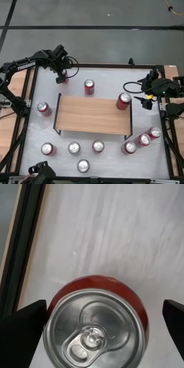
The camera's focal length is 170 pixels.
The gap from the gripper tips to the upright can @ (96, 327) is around 1.7 cm.
